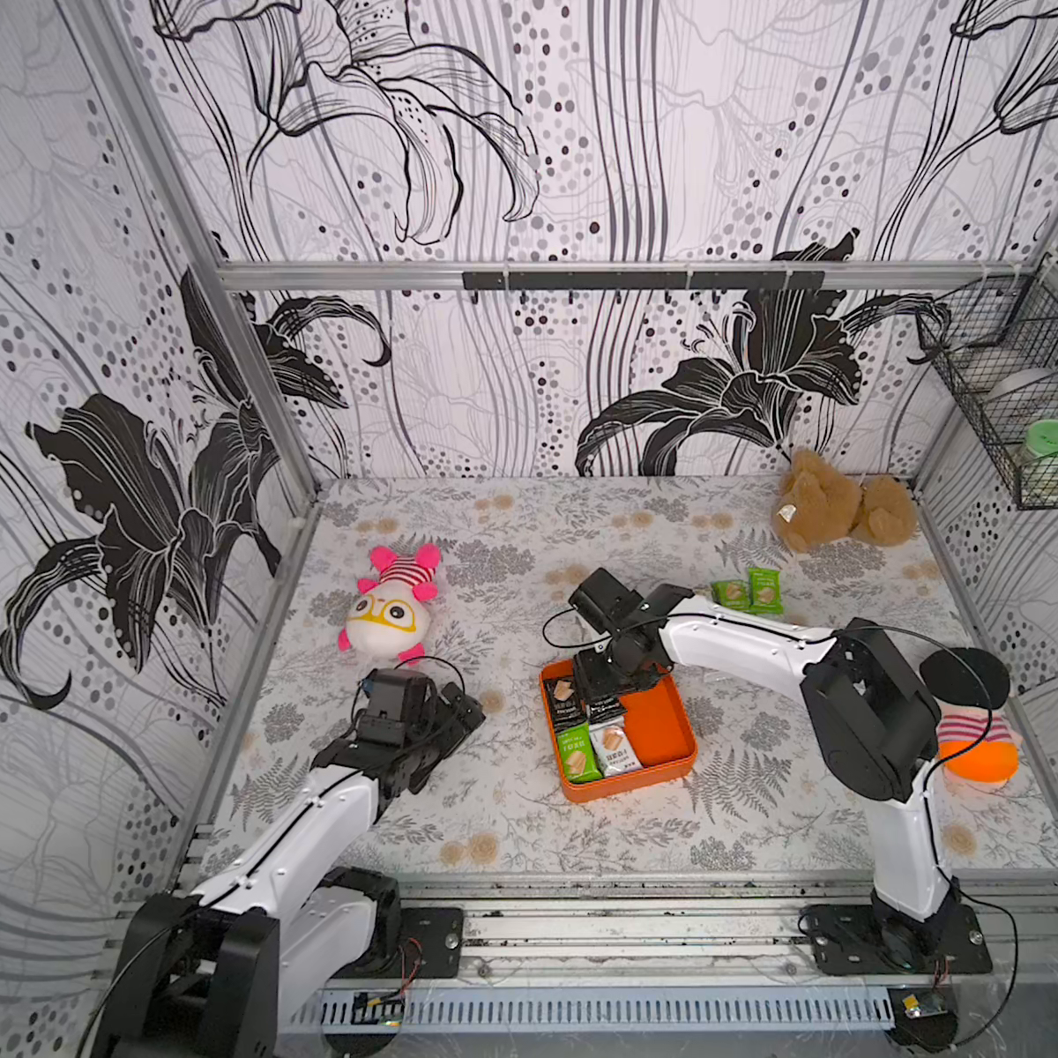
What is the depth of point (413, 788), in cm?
67.5
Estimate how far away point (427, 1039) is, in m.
0.71
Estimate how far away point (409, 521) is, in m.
1.18
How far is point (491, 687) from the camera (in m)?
0.97
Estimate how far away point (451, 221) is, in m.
0.90
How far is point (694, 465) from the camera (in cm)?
125.8
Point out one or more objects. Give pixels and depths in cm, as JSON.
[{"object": "white cookie packet", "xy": [617, 755], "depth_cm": 87.1}, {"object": "brown teddy bear", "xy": [820, 507], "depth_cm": 106.9}, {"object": "pink white plush toy", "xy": [389, 614], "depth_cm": 96.0}, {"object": "green cookie packet", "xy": [579, 755], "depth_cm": 87.0}, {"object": "green lid cup", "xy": [1052, 454], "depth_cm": 73.0}]
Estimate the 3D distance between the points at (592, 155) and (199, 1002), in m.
0.93
